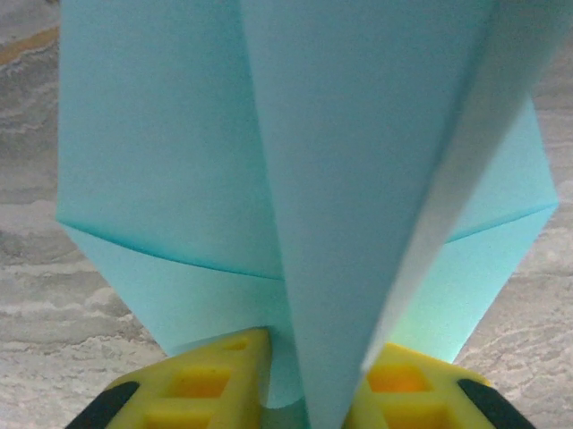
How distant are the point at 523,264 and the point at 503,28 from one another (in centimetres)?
5.6

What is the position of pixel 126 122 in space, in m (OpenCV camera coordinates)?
(-0.033, -0.019, 0.071)

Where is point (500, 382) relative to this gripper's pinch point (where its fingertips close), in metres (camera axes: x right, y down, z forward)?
(0.060, 0.014, 0.009)

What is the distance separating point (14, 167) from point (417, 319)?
0.099m

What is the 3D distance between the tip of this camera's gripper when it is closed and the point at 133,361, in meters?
0.043

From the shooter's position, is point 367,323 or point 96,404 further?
point 367,323

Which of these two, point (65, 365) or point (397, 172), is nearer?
point (397, 172)

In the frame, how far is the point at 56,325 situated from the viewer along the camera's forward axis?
88mm

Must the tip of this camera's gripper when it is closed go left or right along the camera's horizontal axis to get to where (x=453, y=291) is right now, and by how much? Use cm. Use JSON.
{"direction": "right", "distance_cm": 3.9}

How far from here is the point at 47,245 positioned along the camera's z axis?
8.0 centimetres

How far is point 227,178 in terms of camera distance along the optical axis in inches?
2.97

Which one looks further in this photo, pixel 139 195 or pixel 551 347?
pixel 551 347

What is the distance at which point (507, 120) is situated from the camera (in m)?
0.073

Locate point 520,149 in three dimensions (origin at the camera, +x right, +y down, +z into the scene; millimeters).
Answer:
(50, -14, 76)

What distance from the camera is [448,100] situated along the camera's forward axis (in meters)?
0.066

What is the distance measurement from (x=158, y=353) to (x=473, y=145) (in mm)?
92

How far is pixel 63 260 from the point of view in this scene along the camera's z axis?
0.081m

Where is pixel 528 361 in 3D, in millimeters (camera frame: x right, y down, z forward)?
(68, 42, 100)

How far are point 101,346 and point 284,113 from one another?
7.6cm

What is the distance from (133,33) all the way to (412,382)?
8.7cm

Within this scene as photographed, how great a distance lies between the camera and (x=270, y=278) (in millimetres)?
83

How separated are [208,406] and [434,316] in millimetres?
60

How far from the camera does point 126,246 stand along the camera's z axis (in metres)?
0.079

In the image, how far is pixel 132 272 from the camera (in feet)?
0.267
